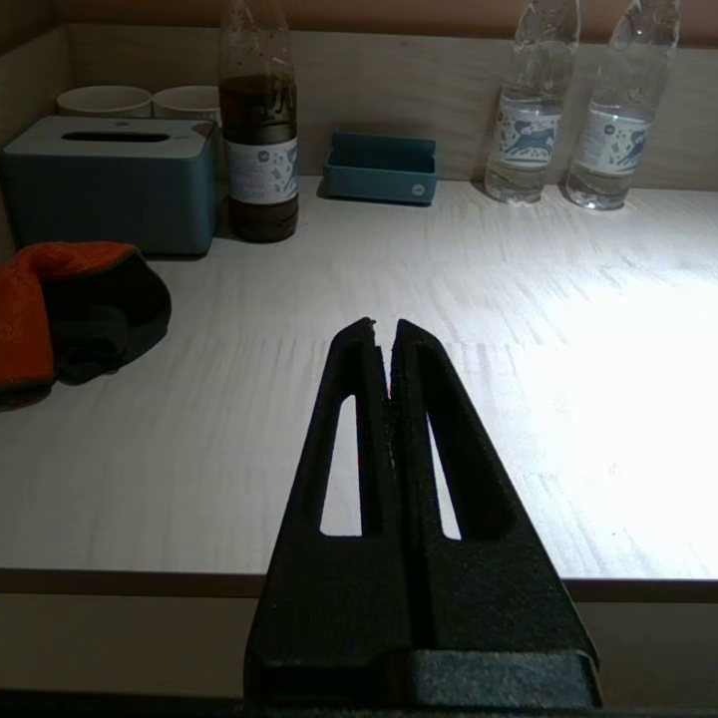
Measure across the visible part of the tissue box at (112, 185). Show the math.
Actual size ≈ 16.5 cm
Endpoints: (1, 182), (214, 188)
Size in the image = sqrt((214 - 1)^2 + (188 - 182)^2) = 213 px
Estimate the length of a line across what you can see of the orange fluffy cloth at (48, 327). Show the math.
Actual size ≈ 8.7 cm
Endpoints: (19, 252), (69, 382)
Size in the image = sqrt((69 - 19)^2 + (382 - 252)^2) = 139 px
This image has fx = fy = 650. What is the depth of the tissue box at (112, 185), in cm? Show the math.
Distance = focal length * actual size / size in the image = 650 * 16.5 / 213 = 50.4 cm
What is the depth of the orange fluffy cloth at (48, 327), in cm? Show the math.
Distance = focal length * actual size / size in the image = 650 * 8.7 / 139 = 40.7 cm
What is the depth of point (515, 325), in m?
0.493
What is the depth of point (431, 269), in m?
0.559
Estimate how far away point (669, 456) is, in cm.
38.5
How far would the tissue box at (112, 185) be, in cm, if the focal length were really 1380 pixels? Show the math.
Distance = focal length * actual size / size in the image = 1380 * 16.5 / 213 = 106.9 cm
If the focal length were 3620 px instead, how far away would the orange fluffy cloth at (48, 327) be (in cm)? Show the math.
Distance = focal length * actual size / size in the image = 3620 * 8.7 / 139 = 226.6 cm
